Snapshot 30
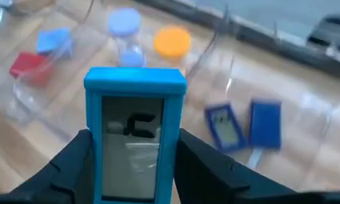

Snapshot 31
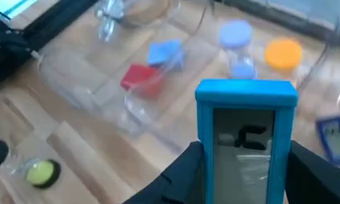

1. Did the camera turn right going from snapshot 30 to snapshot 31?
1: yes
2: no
2: no
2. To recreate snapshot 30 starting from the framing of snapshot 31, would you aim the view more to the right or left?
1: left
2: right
2: right
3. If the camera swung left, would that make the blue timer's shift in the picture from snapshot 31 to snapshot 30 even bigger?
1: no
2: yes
1: no
